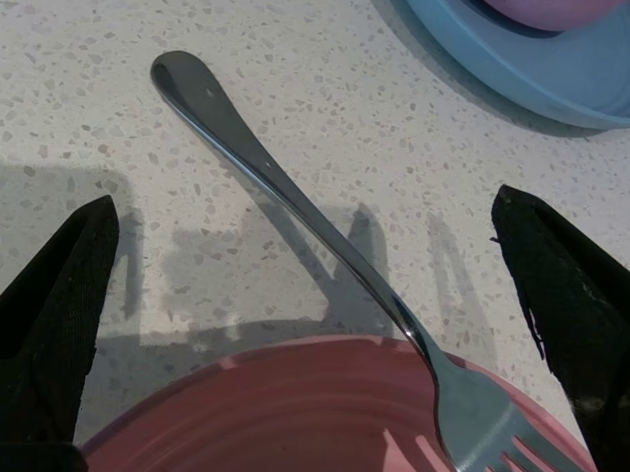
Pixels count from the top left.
### How far apart are the point at (338, 36) and the pink plate at (271, 417) in real space, point to point?
5.9 in

### What's the distance from my viewpoint to the pink plate at (271, 417)?
4.9 in

### what is distance of the point at (471, 417) to the camera
5.4 in

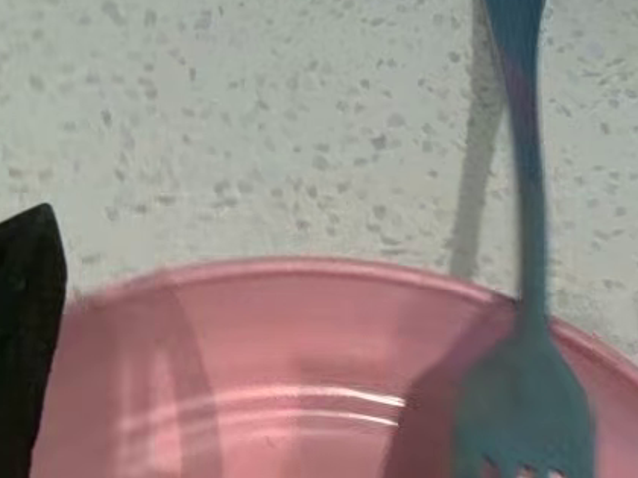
### How far apart are the point at (406, 308) and the metal fork at (538, 422) in real space, point to point?
1.3 in

### What's the distance from my viewpoint to the metal fork at (538, 422)?
7.2 in

### what is distance of the point at (441, 105) to the camera
9.1 in

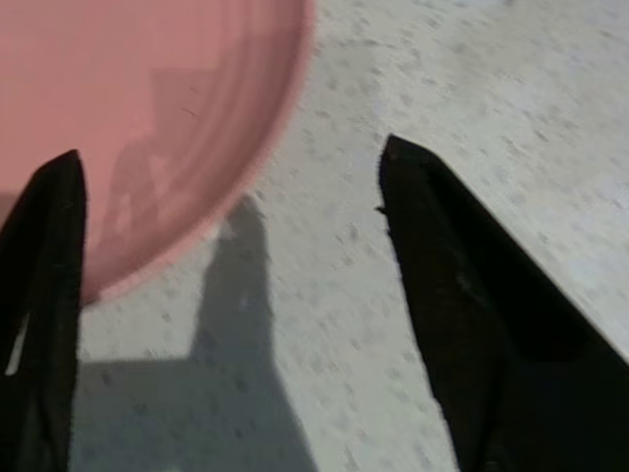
### How far apart are the point at (495, 108) and the point at (120, 455) in real space, point to point?
6.4 in

### What's the distance from my viewpoint to the point at (316, 171)?
8.6 in

### what is distance of the point at (473, 25) to the camera
9.6 in

